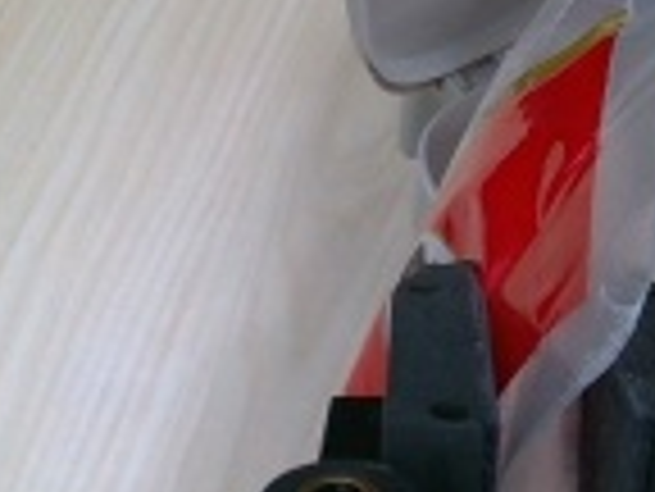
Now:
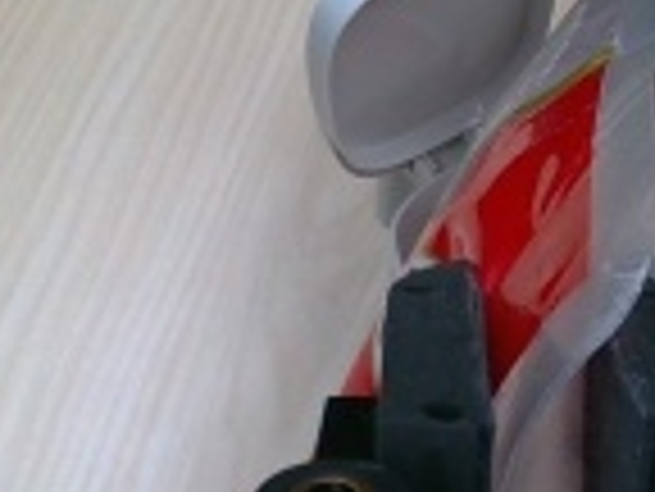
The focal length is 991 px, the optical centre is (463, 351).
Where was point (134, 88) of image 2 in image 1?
[153, 16]
